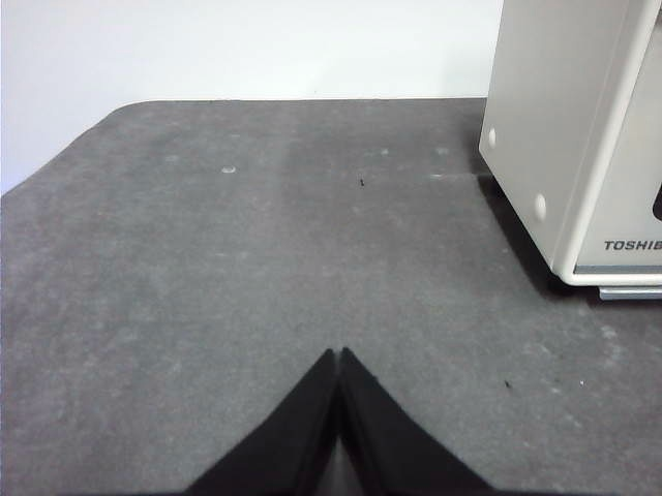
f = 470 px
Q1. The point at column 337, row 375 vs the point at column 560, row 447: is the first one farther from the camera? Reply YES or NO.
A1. NO.

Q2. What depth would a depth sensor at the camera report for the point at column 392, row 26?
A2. 64.7 cm.

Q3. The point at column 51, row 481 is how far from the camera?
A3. 21.7 cm.

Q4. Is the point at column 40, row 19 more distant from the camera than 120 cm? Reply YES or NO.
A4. NO.

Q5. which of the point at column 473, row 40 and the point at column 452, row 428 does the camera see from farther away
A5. The point at column 473, row 40.

